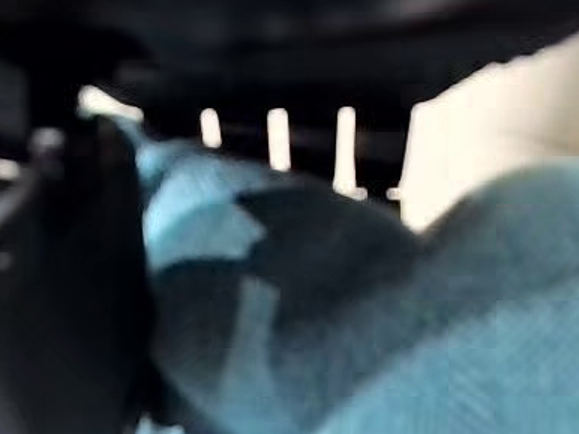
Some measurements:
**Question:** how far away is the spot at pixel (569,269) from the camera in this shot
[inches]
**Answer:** 2.8

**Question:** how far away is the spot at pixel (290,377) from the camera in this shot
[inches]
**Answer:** 2.9

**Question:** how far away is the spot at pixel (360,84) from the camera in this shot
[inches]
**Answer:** 3.0

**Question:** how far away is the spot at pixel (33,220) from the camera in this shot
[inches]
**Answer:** 2.2

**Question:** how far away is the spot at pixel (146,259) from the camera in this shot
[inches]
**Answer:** 3.0

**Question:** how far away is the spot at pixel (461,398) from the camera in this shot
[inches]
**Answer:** 2.8

